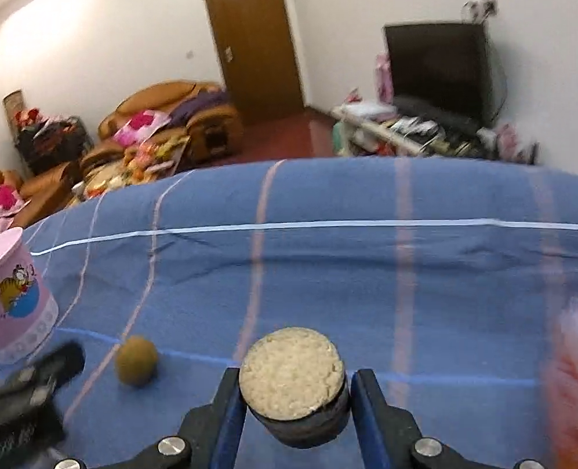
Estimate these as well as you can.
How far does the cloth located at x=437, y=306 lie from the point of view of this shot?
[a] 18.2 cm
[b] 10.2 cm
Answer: a
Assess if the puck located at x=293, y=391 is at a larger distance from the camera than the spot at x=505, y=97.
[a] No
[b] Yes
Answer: a
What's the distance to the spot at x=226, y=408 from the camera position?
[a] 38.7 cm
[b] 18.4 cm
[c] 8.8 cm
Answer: c
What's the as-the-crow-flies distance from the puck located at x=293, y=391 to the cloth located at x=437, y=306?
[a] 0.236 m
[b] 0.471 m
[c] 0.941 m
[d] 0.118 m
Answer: d
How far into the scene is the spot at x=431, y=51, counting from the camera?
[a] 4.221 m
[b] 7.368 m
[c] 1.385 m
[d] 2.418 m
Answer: c
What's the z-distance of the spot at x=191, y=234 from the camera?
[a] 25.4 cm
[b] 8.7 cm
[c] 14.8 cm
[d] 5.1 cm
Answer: a
